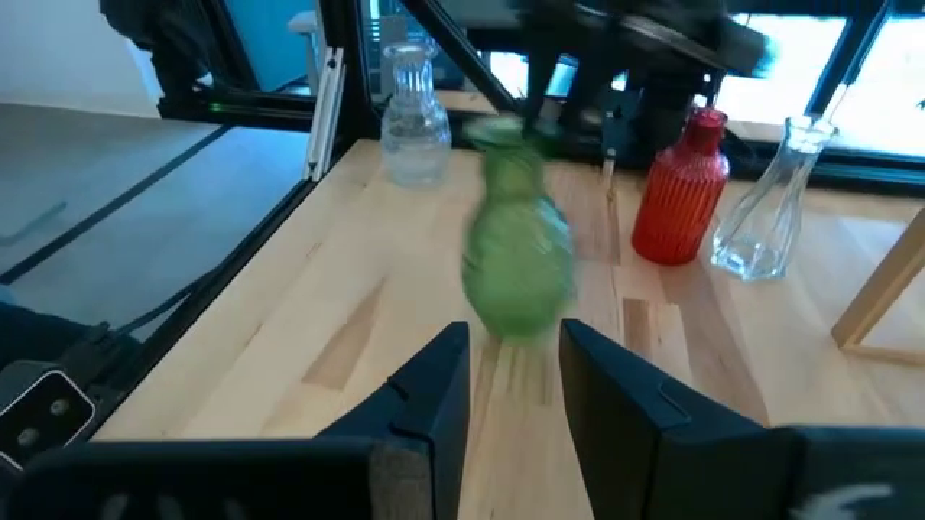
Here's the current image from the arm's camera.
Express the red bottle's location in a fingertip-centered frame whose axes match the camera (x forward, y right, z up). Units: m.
0.256, 0.159, 0.087

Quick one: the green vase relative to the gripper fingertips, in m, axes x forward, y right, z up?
0.146, 0.015, 0.008

